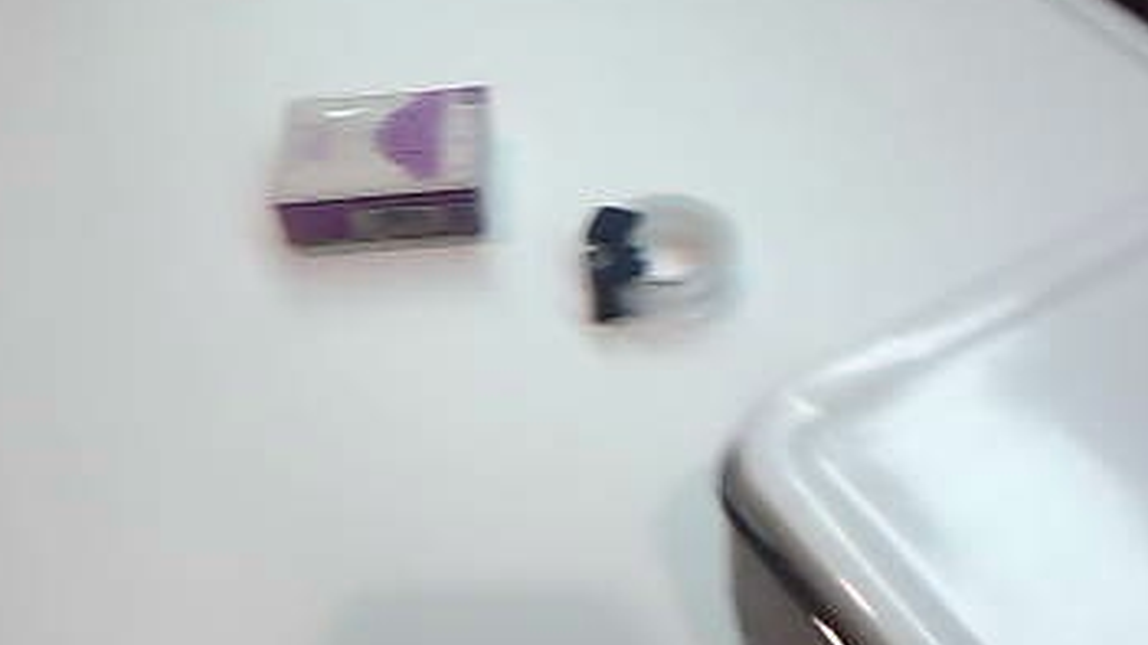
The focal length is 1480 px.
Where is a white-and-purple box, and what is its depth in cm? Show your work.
Pixel: (374, 171)
Opposite edges: (277, 174), (483, 160)
Size in pixels = √((483 - 277)² + (174 - 160)²) = 206 px
Real size ≈ 7.9 cm
Depth = focal length · real size / size in pixels = 1480 · 7.9 / 206 = 56.8 cm
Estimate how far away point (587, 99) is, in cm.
61.3
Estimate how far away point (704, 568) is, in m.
0.452
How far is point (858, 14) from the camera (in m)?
0.623
